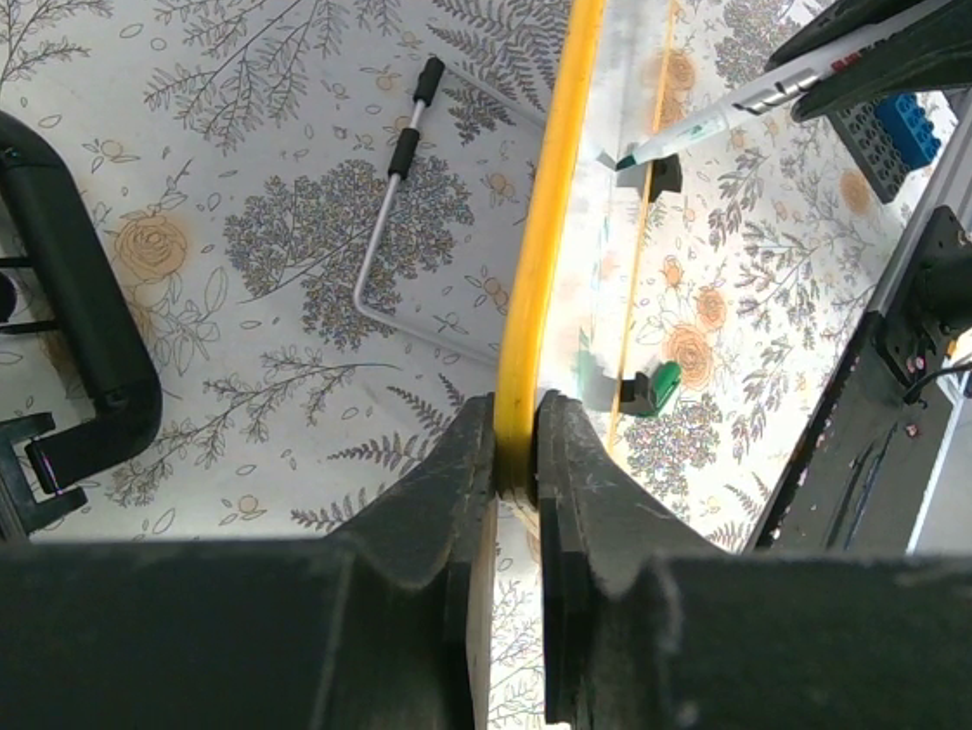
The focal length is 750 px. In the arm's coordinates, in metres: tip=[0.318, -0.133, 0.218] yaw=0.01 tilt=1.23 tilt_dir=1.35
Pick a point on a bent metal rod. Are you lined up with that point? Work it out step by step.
Bent metal rod: at (388, 195)
Going straight down, the gripper lands at: (271, 482)
Offset right in the image ≈ 0.042 m
Offset up in the image ≈ 0.143 m
Image right, in the arm's axes = (cos(yaw), sin(yaw)) = (cos(0.01), sin(0.01)) = (1.000, 0.010)
Image up, in the arm's axes = (-sin(yaw), cos(yaw)) = (-0.010, 1.000)
Move = offset right × image right + offset up × image up = 0.042 × (1.000, 0.010) + 0.143 × (-0.010, 1.000) = (0.041, 0.143) m
Goal = tip + move = (0.318, -0.133) + (0.041, 0.143) = (0.359, 0.010) m
Distance to move = √(0.041² + 0.143²) = 0.149 m
Lined up (within 0.02 m)? 0.149 ≥ 0.02, so no
